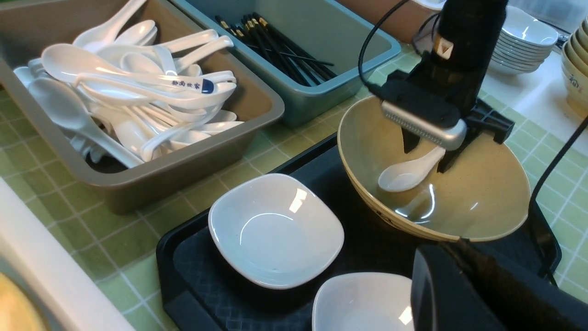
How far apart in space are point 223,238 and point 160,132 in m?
0.137

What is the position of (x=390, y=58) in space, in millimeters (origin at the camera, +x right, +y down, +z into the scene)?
(135, -160, 593)

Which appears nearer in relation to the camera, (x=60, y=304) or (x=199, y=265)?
(x=60, y=304)

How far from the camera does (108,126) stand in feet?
1.472

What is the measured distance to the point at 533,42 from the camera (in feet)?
2.419

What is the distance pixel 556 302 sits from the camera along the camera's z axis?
8.6cm

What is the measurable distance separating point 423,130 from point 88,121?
0.347 meters

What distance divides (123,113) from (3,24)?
7.09 inches

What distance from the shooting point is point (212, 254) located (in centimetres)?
41.5

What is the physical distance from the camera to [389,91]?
0.397m

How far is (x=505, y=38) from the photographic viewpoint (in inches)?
29.63

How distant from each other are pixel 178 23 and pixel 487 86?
56.3cm

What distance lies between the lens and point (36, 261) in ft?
0.747

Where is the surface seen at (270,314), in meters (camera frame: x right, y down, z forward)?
(-0.024, 0.133, 0.385)

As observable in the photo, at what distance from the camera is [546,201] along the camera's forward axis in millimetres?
587

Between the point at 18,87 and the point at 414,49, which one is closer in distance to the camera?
the point at 18,87

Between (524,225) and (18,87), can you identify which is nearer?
(18,87)

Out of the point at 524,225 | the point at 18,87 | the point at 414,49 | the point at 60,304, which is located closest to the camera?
the point at 60,304

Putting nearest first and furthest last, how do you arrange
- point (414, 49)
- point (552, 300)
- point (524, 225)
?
point (552, 300)
point (524, 225)
point (414, 49)

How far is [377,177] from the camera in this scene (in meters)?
0.518

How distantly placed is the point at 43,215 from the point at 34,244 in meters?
0.202

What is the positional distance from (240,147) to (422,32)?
1.696ft

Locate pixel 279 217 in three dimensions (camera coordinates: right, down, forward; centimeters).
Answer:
(-1.8, 5.1, 45.8)
